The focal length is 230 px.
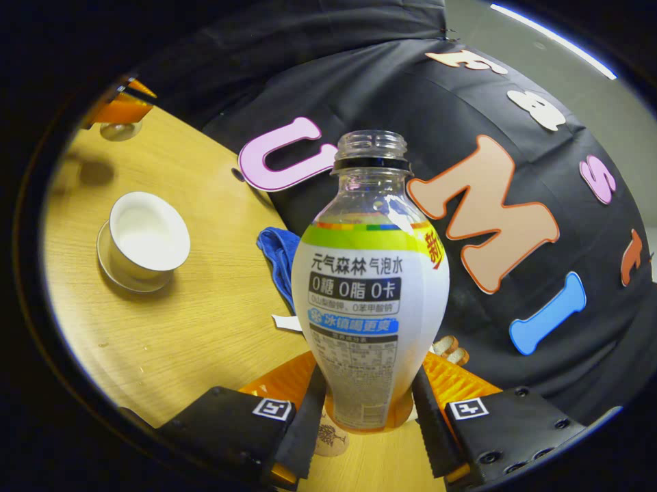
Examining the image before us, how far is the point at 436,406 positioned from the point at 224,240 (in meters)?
0.423

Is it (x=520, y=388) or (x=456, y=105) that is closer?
(x=520, y=388)

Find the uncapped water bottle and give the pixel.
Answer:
(371, 287)

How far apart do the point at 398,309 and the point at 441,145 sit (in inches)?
23.35

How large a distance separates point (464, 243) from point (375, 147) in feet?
1.614

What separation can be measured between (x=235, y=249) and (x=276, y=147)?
381 millimetres

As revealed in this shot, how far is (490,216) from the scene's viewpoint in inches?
16.77

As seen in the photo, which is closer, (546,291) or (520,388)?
(520,388)

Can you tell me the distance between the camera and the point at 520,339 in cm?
36.7

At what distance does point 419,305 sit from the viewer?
0.061m

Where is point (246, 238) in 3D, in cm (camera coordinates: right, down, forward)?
(-18.4, -2.0, 46.4)

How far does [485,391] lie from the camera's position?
0.057m

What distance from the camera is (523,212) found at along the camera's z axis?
0.388m

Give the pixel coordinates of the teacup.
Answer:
(147, 239)

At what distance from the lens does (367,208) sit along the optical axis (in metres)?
0.071

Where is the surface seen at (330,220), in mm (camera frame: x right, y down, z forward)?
(1, -10, 72)

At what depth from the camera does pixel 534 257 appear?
37.5 centimetres

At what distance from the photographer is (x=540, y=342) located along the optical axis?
332 millimetres
